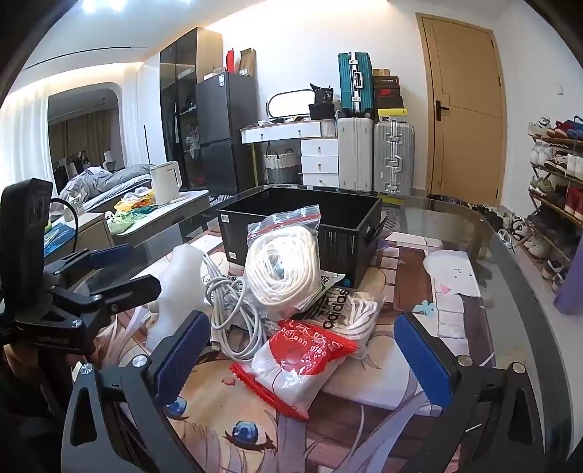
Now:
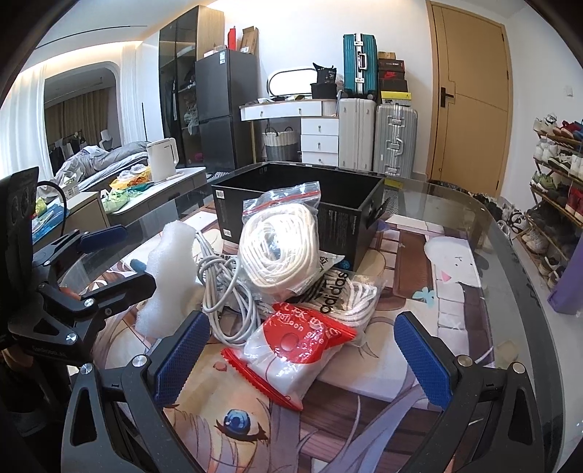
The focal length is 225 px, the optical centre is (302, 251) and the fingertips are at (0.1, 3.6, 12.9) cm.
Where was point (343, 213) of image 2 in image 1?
[342, 234]
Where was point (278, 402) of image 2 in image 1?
[284, 413]
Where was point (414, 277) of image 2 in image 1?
[413, 291]
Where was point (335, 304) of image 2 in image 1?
[337, 320]
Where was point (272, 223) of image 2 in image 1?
[275, 245]
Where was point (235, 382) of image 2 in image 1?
[243, 396]
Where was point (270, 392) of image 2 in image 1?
[277, 403]
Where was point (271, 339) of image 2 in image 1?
[277, 353]
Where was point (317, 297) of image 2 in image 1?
[319, 314]
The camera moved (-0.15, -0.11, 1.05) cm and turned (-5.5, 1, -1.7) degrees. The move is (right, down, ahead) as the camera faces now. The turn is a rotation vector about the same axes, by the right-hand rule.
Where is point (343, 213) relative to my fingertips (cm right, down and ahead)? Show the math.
Same point in image 1: (342, 234)
Lens distortion: small
Corrected for the turn = (342, 234) rotated by (5.5, -1, 1.7) degrees = (339, 213)
Disparity in x = 339 − 343 = -4 px, too small to triangulate
Depth ≈ 17.8 cm
Right of the camera = (x − centre x) × depth ÷ focal length = (343 − 302) × 17.8 ÷ 225 = 3.2 cm
Down from the camera = (y − centre y) × depth ÷ focal length = (213 − 251) × 17.8 ÷ 225 = -3.0 cm
From the fingertips = (right, down, depth) − fingertips = (3.2, -3.0, 17.8) − (0.1, 3.6, 12.9) = (3.1, -6.6, 4.9) cm
Between the fingers? no
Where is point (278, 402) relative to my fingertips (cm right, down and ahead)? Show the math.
Same point in image 1: (284, 413)
Lens distortion: too large to triangulate
Depth ≈ 11.5 cm
Right of the camera ≈ -1.5 cm
Down from the camera ≈ 9.4 cm
From the fingertips = (right, down, depth) − fingertips = (-1.5, 9.4, 11.5) − (0.1, 3.6, 12.9) = (-1.6, 5.8, -1.4) cm
Between the fingers? no
